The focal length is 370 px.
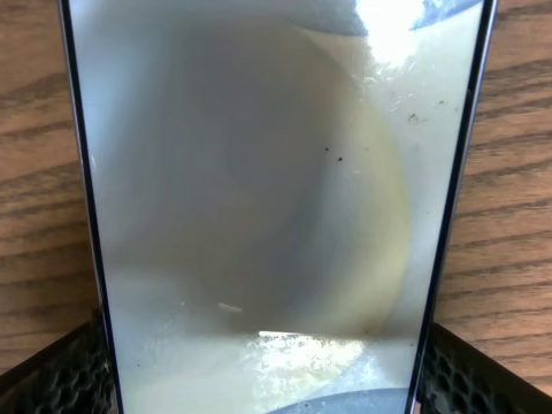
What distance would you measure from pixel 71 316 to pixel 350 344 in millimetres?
71

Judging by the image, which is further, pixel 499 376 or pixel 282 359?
pixel 282 359

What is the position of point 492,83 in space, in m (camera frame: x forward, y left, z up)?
(0.076, -0.044, 0.025)

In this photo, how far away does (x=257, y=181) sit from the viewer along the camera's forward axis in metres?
0.076

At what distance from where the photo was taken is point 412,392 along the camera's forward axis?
0.312 ft

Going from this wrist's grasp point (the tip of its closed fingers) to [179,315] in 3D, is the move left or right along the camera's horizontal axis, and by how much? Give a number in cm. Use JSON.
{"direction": "left", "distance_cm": 2.0}

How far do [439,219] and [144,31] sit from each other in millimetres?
70

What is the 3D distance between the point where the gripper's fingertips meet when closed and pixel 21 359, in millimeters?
68

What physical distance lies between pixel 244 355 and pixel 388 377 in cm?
3.6

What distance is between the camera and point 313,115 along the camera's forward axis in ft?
0.236

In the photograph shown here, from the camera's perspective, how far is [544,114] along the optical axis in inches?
3.06

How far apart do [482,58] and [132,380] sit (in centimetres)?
10.6

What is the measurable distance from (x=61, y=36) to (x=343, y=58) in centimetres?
5.6

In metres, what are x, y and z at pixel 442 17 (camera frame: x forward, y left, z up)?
(0.068, -0.030, 0.034)

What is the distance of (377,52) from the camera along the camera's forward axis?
0.068 metres

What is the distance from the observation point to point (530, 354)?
0.098 metres

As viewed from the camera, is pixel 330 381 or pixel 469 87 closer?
pixel 469 87

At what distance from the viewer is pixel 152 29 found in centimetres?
6.8

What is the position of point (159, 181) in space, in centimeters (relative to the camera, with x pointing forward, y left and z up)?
(7.6, 2.4, 0.5)

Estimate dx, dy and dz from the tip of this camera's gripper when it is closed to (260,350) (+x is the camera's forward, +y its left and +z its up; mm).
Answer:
(-6, 1, 0)

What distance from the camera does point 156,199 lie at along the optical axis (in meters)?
0.077

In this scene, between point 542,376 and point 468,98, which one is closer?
point 468,98

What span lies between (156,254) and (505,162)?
7.8 centimetres

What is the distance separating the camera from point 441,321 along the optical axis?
0.094 meters
